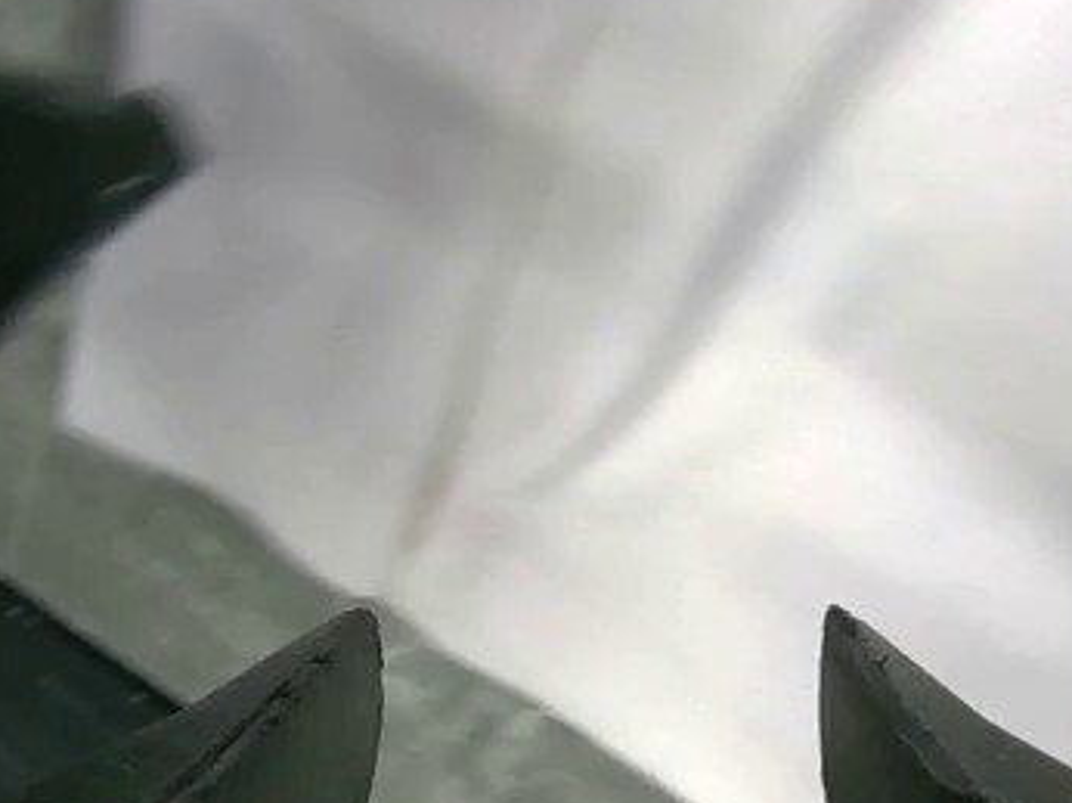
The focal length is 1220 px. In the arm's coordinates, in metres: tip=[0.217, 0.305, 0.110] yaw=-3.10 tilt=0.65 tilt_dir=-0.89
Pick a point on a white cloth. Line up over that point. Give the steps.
White cloth: pixel (940, 196)
Spot straight below the gripper: (830, 422)
Gap right in the picture ≈ 0.017 m
Gap up in the picture ≈ 0.043 m
Picture right, in the arm's axes = (cos(yaw), sin(yaw)) = (cos(-3.10), sin(-3.10)) = (-0.999, -0.042)
Picture up, in the arm's axes = (-sin(yaw), cos(yaw)) = (0.042, -0.999)
Move = gap right × picture right + gap up × picture up = 0.017 × (-0.999, -0.042) + 0.043 × (0.042, -0.999) = (-0.015, -0.044) m
New position = tip + move = (0.217, 0.305) + (-0.015, -0.044) = (0.202, 0.261) m
Length of the move = √((-0.015)² + (-0.044)²) = 0.046 m
Lined up before moving (within 0.02 m)? 0.046 ≥ 0.02, so no
